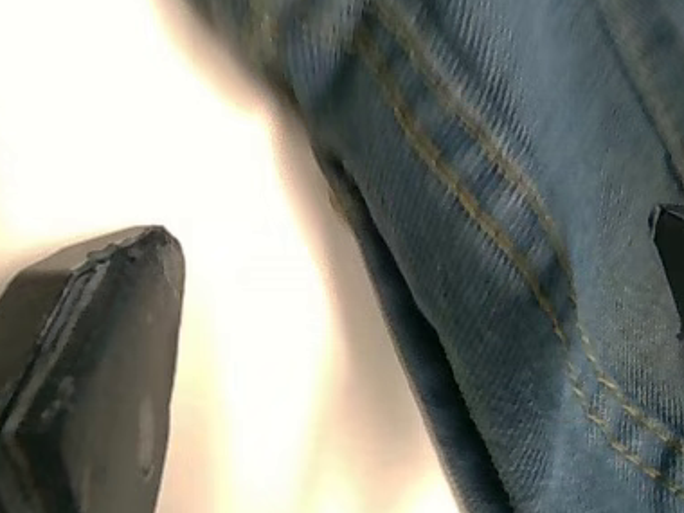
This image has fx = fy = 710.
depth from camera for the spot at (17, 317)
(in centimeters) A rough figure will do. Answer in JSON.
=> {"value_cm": 7}
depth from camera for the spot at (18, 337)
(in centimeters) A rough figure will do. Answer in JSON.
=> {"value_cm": 7}
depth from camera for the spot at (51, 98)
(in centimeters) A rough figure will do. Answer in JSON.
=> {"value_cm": 9}
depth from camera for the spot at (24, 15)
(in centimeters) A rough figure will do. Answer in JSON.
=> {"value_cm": 9}
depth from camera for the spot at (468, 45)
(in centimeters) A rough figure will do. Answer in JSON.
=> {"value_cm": 10}
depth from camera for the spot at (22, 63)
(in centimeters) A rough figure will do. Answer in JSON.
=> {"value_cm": 9}
